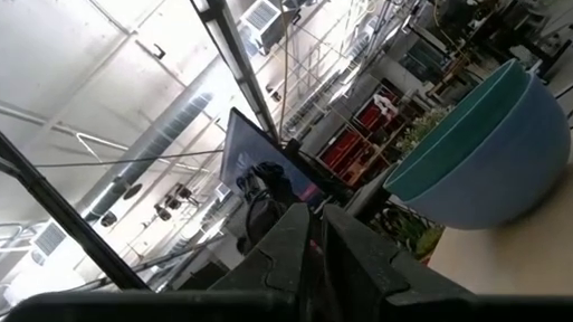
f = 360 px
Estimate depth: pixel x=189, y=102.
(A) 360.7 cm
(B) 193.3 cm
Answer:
(A) 360.7 cm
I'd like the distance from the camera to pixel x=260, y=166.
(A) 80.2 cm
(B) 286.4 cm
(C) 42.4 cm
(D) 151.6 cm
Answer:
(A) 80.2 cm
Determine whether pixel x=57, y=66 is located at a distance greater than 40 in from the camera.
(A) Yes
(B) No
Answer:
(A) Yes
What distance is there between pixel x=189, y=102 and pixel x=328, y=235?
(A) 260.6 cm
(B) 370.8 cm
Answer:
(B) 370.8 cm
